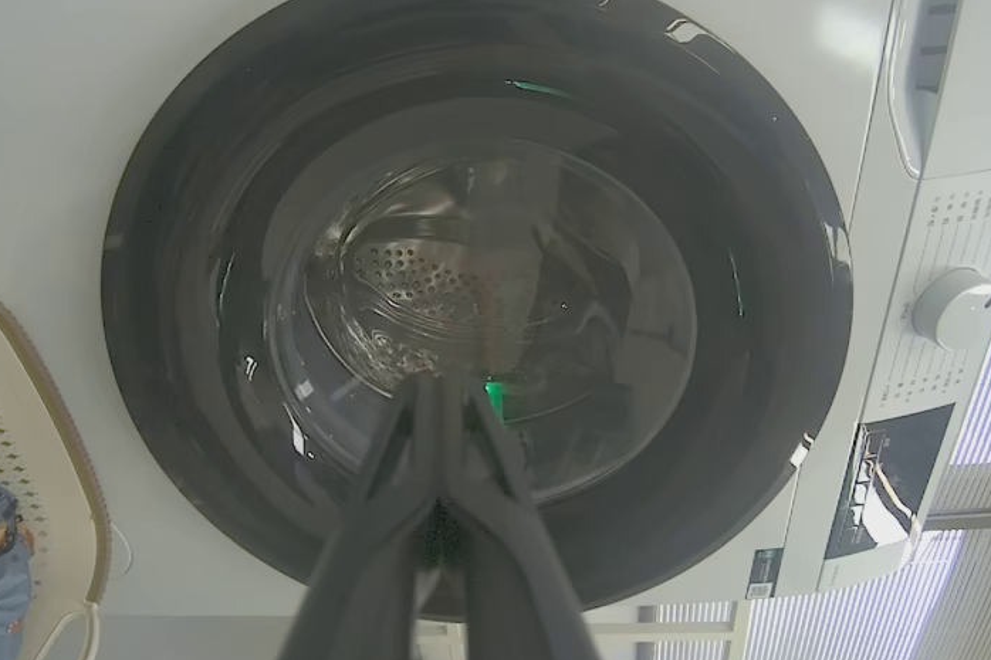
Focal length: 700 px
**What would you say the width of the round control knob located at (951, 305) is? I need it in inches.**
1.8 inches

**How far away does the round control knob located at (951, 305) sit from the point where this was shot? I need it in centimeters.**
42.6 centimeters

